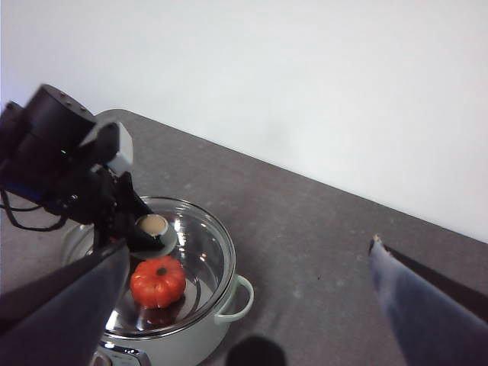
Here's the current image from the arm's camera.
Drag the orange pumpkin horizontally toward the nearest side edge of the frame. Which of its sides is at the back, left or right?
=> right
After exchanging the two side halves of this picture, would the right half contain the orange pumpkin?
=> yes
